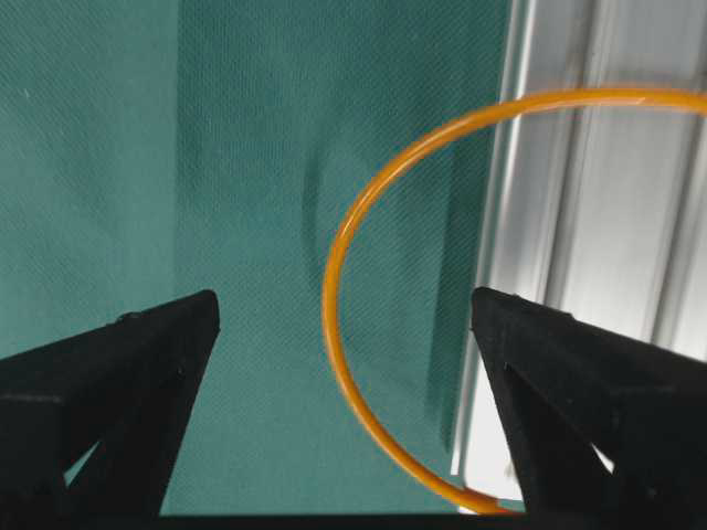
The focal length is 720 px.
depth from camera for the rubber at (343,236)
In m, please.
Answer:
0.211 m
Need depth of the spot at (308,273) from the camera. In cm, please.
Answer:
23.2 cm
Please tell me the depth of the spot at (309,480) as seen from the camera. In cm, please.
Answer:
26.7 cm
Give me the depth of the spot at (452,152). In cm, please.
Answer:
21.5 cm
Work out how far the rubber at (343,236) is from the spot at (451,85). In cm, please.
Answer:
5.3 cm
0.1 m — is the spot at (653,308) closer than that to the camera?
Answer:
no
